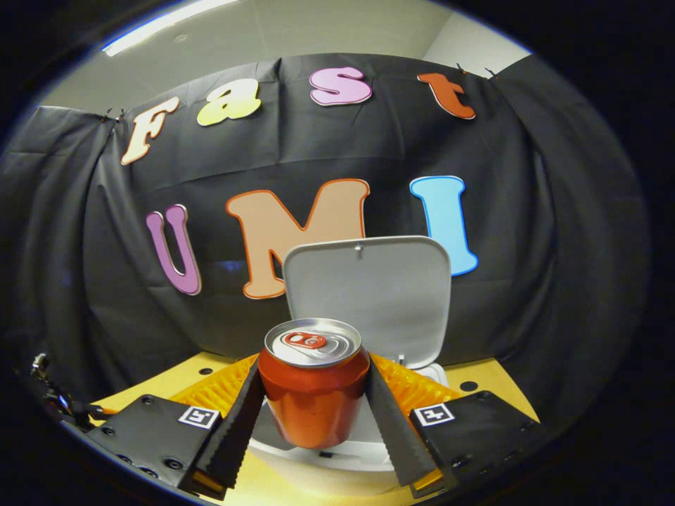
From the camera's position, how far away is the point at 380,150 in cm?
51.8

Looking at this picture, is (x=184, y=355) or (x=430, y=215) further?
(x=184, y=355)

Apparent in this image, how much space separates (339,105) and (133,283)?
0.973 m

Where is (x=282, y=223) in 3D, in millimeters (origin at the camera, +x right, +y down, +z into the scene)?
(-131, -80, 519)

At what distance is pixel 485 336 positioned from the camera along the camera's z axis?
540 mm

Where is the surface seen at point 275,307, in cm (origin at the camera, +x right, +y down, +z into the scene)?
(-16.8, 17.0, 57.9)

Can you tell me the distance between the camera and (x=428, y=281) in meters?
0.214

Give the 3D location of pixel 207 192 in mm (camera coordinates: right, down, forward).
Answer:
(-348, -192, 513)

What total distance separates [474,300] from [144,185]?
3.625 feet

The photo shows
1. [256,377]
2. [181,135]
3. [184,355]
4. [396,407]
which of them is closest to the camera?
[396,407]

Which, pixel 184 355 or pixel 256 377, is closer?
pixel 256 377

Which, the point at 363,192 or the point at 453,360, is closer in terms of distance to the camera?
the point at 363,192

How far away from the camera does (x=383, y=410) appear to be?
8.1 centimetres

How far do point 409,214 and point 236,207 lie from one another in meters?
0.436

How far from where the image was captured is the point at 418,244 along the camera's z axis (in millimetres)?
210

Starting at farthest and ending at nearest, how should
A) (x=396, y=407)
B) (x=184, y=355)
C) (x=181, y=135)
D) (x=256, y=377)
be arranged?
1. (x=184, y=355)
2. (x=181, y=135)
3. (x=256, y=377)
4. (x=396, y=407)

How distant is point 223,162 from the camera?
50.9 centimetres

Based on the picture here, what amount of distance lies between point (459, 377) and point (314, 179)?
0.777m

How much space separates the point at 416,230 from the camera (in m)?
0.556

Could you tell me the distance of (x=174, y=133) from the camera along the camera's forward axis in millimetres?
499

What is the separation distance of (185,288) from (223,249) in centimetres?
21.3

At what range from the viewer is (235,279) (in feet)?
1.845

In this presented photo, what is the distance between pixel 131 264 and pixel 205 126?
60.8 cm
